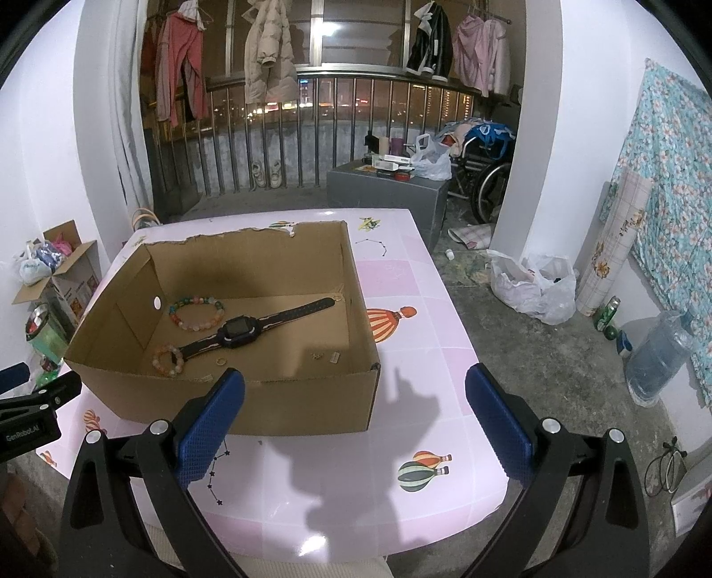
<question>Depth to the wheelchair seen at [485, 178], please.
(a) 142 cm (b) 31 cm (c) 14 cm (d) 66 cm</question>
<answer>a</answer>
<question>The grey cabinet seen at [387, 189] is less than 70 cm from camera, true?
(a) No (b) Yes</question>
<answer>a</answer>
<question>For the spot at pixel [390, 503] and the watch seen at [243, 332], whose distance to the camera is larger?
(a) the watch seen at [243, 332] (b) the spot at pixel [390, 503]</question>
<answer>a</answer>
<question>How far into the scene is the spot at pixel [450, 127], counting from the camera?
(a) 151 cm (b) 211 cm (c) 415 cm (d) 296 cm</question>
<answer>a</answer>
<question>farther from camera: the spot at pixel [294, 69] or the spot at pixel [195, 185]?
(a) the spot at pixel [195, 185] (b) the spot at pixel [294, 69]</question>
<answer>a</answer>
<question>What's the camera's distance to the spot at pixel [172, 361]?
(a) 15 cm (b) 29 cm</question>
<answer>b</answer>
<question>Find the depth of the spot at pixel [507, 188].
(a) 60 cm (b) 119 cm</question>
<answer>b</answer>
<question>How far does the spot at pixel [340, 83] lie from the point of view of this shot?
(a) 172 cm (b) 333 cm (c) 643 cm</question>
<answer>a</answer>
